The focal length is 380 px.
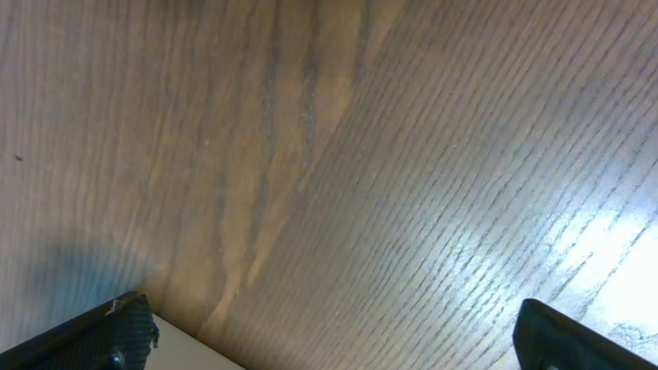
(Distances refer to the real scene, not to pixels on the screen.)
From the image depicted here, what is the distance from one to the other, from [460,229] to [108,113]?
0.210m

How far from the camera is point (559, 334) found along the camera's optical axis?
7.6 cm

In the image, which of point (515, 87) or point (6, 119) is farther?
point (6, 119)

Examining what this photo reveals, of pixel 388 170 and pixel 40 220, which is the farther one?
pixel 40 220

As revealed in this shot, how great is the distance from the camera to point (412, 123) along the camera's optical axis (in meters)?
0.184

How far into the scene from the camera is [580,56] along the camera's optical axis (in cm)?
15.9

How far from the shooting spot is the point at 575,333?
0.238 feet

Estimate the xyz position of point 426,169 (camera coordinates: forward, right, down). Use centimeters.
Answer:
(19.0, 4.9, -0.8)

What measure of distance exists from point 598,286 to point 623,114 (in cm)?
8.7

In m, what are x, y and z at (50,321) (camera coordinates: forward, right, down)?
(0.300, -0.224, 0.110)

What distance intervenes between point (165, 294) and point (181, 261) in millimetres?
34

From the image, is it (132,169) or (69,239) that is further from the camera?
(69,239)

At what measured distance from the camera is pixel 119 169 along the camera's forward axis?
9.20 inches

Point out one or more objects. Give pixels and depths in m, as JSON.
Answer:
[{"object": "table", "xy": [648, 249], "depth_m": 0.179}]

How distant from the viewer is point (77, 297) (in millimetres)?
283

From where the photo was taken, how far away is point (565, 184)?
177 millimetres

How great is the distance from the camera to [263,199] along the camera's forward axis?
0.712 feet

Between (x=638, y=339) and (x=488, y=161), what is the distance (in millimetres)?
126
